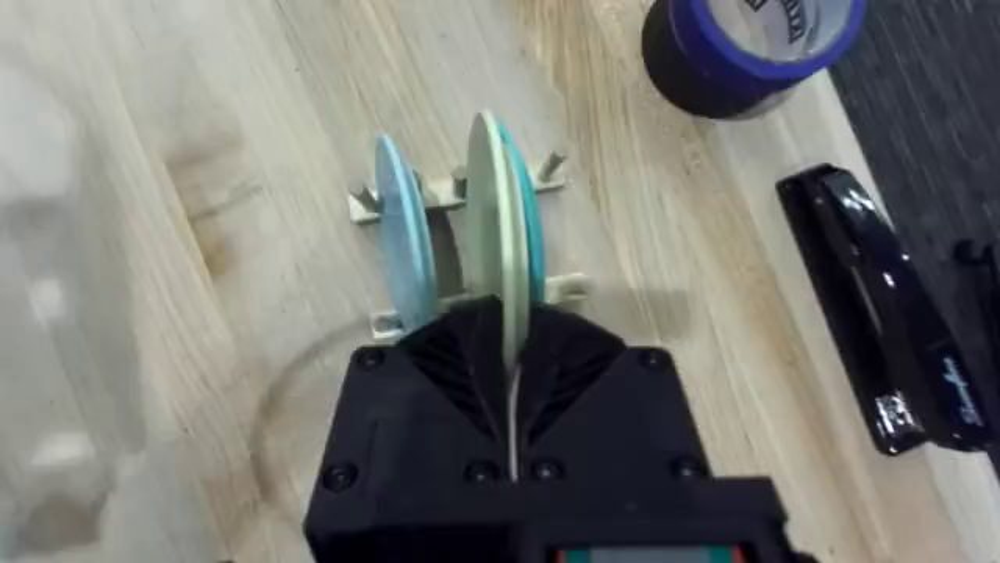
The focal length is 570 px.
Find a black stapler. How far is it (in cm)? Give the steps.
Position in the image: (911, 382)
Edge pixels: (830, 166), (935, 443)
Size in the image = sqrt((935 - 830)^2 + (443 - 166)^2) = 296 px
Actual size: about 16.7 cm
Distance from the camera = focal length * actual size / size in the image = 570 * 16.7 / 296 = 32.2 cm
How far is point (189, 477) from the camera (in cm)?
32.3
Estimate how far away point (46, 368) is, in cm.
31.9
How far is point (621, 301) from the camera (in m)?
0.352
